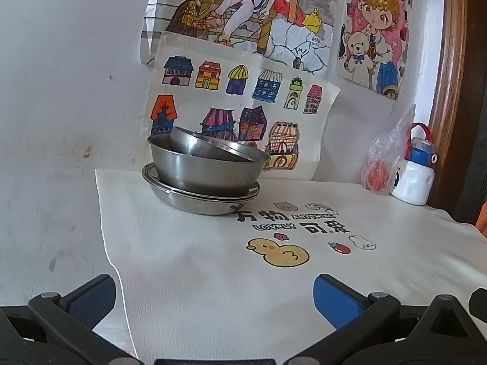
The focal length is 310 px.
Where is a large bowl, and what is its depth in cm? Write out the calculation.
Position in the image: (185, 171)
Endpoints: (152, 156), (254, 183)
Apparent span = √((254 − 152)² + (183 − 156)²) = 106 px
True span ≈ 13.4 cm
Depth = focal length × true span / apparent span = 310 × 13.4 / 106 = 39.2 cm
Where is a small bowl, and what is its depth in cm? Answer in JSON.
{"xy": [191, 202], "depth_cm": 37.5}
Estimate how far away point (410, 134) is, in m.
0.61
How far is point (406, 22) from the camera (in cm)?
58.4
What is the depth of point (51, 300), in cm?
8.3
